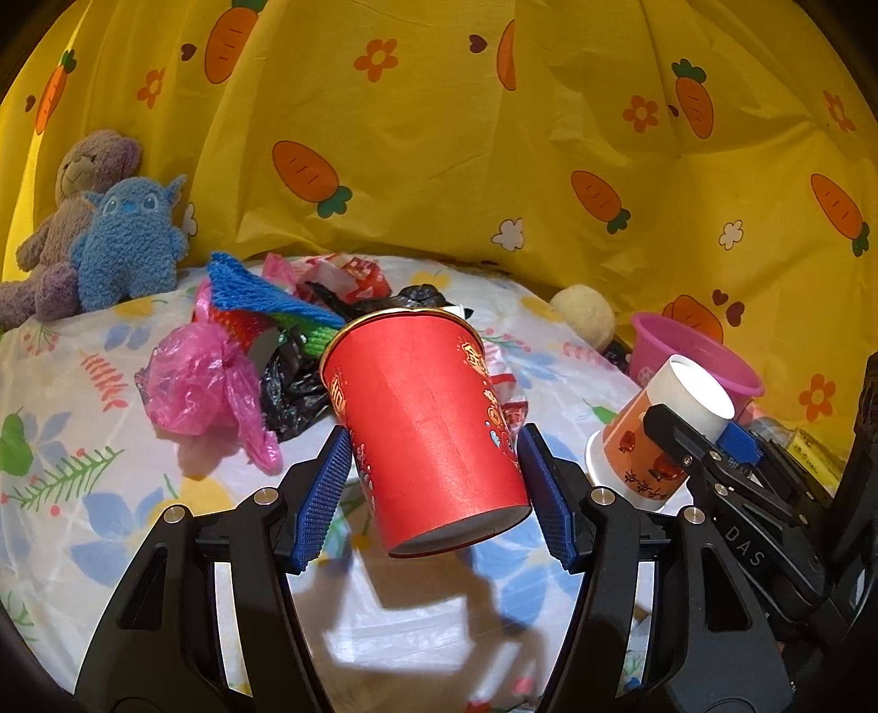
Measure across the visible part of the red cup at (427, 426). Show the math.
Physical size ≈ 5.3 cm
Endpoints: (355, 451), (498, 403)
Size in the image = √((498 - 355)² + (451 - 403)²) = 151 px
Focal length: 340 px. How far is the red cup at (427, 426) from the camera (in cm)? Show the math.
Distance from the camera = focal length · physical size / size in the image = 340 · 5.3 / 151 = 11.9 cm
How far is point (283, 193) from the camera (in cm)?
46.8
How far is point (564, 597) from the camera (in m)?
0.15
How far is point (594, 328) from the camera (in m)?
0.55
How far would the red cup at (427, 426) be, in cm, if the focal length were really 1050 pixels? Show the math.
Distance from the camera = focal length · physical size / size in the image = 1050 · 5.3 / 151 = 36.9 cm
